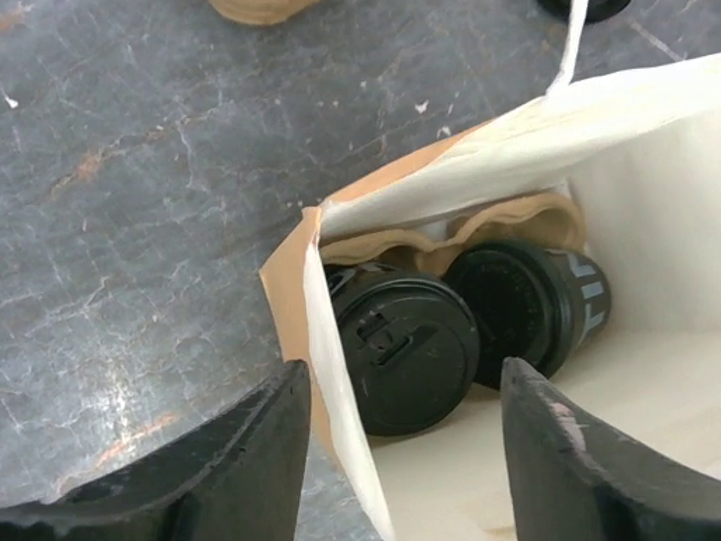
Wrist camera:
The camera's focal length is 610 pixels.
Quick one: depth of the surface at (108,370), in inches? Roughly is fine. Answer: The surface at (108,370) sits about 15 inches away.
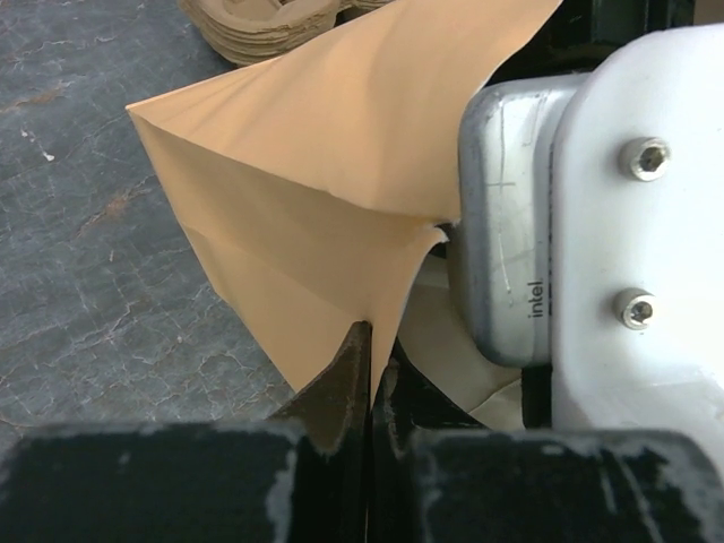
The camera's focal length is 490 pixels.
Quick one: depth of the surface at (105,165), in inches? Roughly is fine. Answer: The surface at (105,165) sits about 14 inches away.
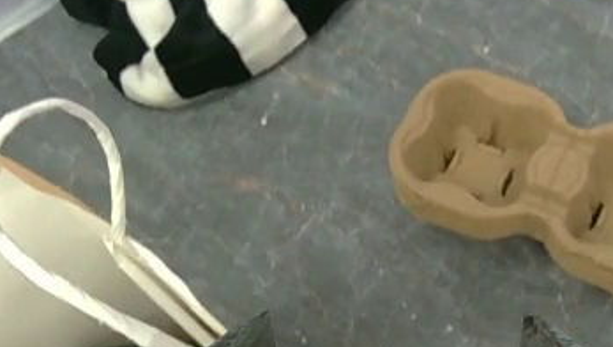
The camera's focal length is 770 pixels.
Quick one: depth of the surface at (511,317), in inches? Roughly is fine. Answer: The surface at (511,317) sits about 20 inches away.
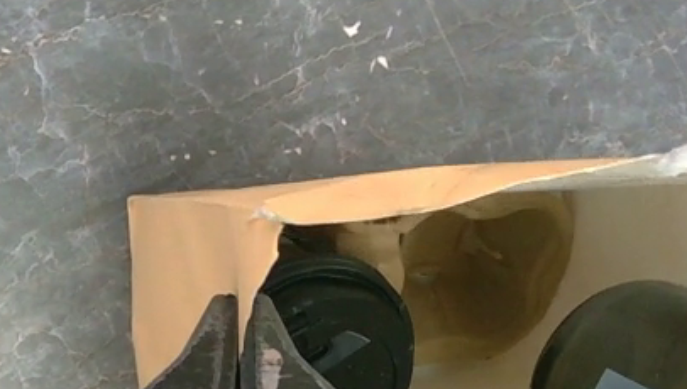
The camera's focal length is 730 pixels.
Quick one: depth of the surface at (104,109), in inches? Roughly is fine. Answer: The surface at (104,109) sits about 14 inches away.
